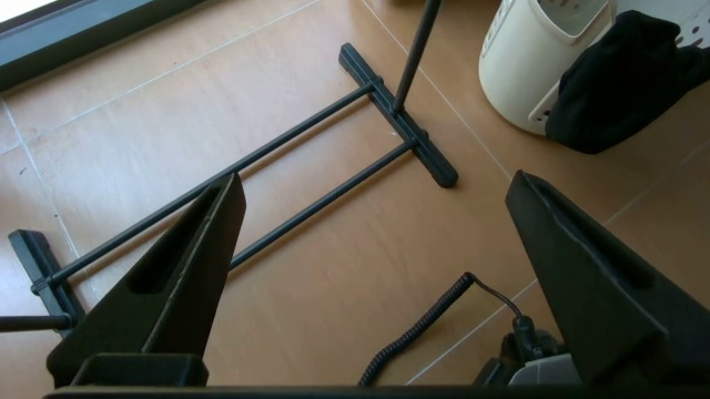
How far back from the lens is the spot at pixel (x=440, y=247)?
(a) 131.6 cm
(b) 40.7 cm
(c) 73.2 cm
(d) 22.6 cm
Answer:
c
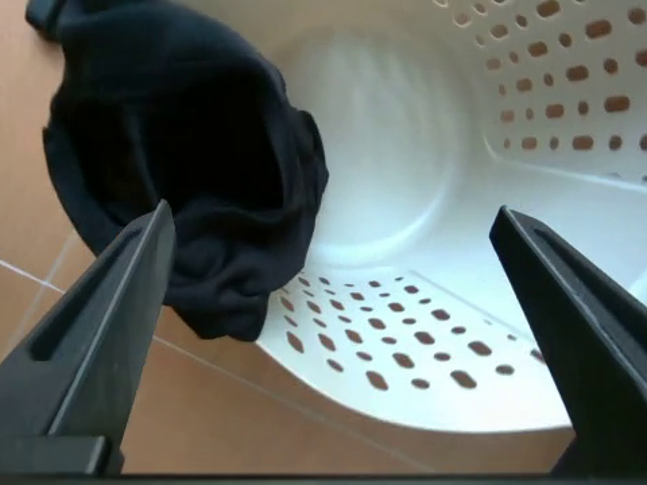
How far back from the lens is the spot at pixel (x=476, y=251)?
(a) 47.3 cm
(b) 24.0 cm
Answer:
a
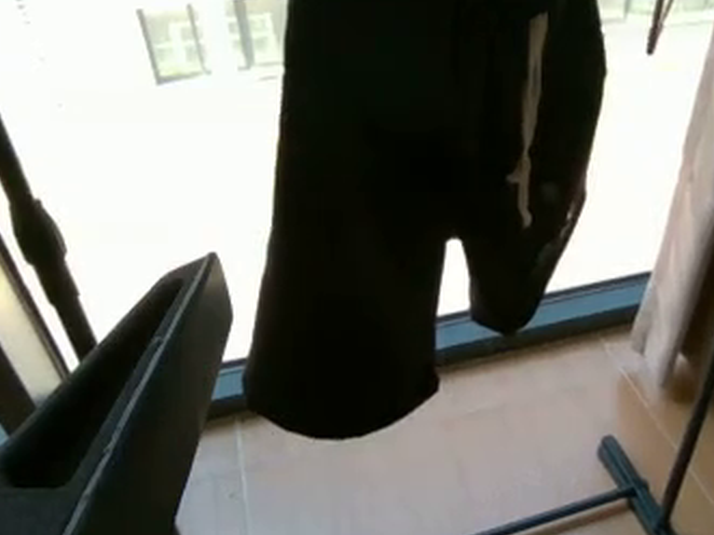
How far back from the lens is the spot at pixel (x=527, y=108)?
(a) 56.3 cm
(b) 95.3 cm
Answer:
a
